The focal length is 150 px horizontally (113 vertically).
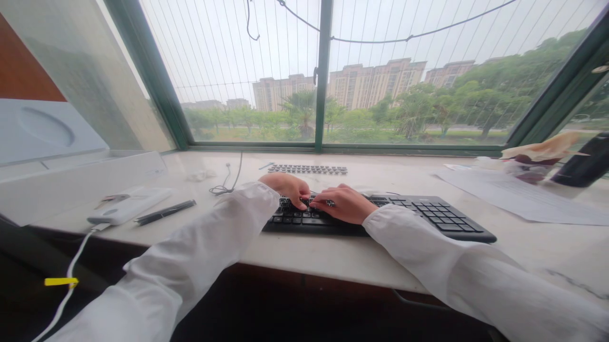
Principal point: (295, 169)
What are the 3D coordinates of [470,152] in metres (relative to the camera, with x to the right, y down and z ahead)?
(0.893, -0.118, 0.752)

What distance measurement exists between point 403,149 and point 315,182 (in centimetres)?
62.1

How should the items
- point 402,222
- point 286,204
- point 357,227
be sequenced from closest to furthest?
1. point 402,222
2. point 357,227
3. point 286,204

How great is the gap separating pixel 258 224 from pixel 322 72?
0.803m

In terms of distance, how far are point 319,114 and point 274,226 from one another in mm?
681

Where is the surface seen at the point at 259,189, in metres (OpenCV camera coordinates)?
(-0.062, 0.042, 0.248)

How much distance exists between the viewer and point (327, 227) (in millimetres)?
291

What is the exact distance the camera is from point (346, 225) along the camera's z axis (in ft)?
0.958

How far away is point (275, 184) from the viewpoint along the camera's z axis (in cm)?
26.6

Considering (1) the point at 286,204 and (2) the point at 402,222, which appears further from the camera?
(1) the point at 286,204

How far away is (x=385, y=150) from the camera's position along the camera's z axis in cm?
81.4

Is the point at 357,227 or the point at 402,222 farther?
the point at 357,227

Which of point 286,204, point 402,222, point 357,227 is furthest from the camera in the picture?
point 286,204

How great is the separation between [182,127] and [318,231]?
1191mm

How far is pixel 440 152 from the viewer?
2.564 feet

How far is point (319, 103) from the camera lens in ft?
2.330

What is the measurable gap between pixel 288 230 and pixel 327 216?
0.087 meters

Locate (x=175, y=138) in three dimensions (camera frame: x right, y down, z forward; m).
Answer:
(-0.837, -0.288, 1.021)

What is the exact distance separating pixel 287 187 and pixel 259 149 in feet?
2.626

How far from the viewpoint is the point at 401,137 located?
6.034 meters

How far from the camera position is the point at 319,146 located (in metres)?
0.840

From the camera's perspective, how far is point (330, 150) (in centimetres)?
86.5
